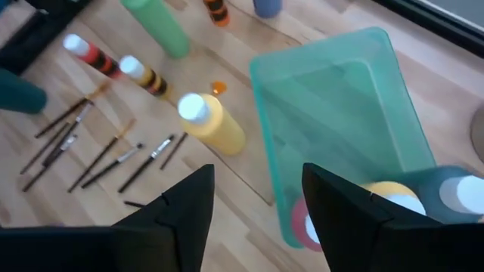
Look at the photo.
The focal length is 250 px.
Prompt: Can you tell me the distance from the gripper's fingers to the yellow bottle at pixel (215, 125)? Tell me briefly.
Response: 15.8cm, roughly.

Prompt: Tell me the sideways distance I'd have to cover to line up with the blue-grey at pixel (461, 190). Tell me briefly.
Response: Approximately 15.1cm to the right.

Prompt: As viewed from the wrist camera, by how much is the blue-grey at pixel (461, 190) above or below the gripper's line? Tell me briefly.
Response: 4.4cm down relative to the gripper axis.

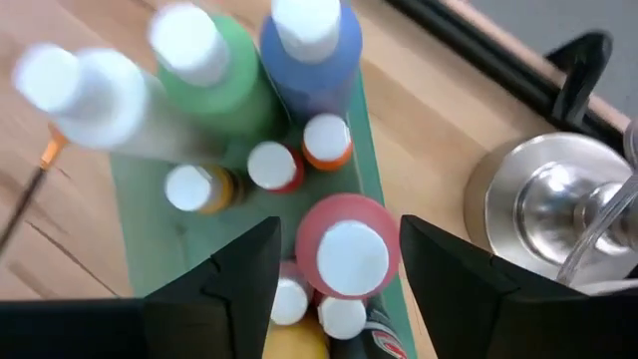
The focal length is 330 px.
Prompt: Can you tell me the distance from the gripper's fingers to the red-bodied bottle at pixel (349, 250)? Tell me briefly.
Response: 1.8cm, roughly.

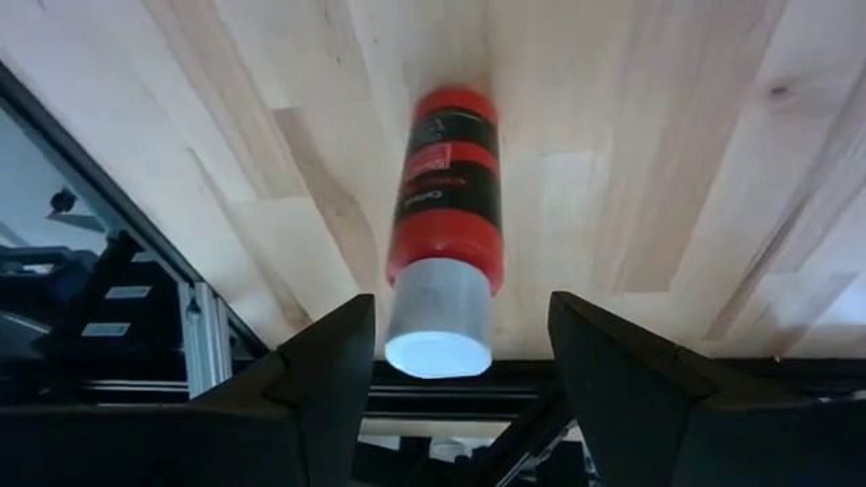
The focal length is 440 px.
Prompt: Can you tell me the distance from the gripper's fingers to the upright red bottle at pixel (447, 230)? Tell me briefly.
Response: 2.6cm, roughly.

